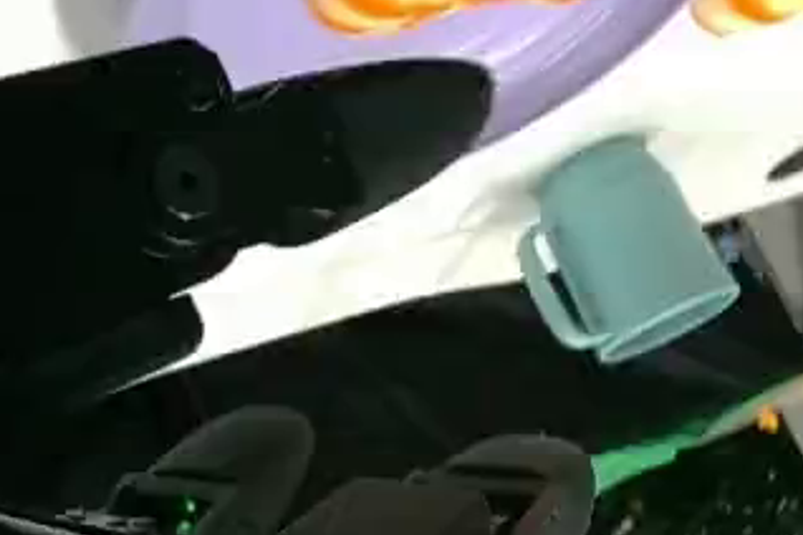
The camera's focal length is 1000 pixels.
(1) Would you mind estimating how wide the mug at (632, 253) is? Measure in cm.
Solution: approximately 9.2 centimeters
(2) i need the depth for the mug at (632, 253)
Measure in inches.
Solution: approximately 18.8 inches
